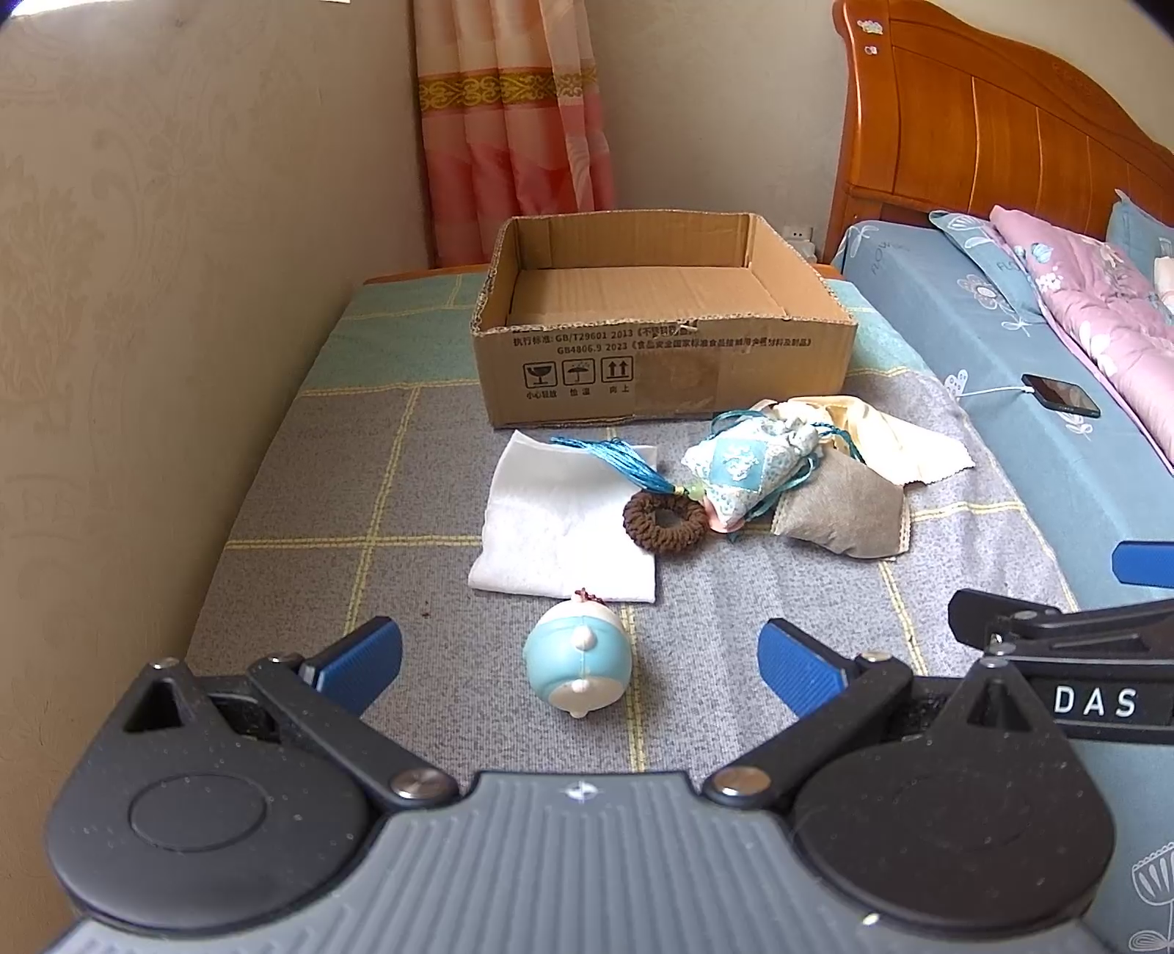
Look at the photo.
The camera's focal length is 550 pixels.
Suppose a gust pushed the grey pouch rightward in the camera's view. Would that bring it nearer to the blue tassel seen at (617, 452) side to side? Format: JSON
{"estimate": "no"}
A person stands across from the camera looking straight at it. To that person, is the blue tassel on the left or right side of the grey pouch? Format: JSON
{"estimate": "right"}
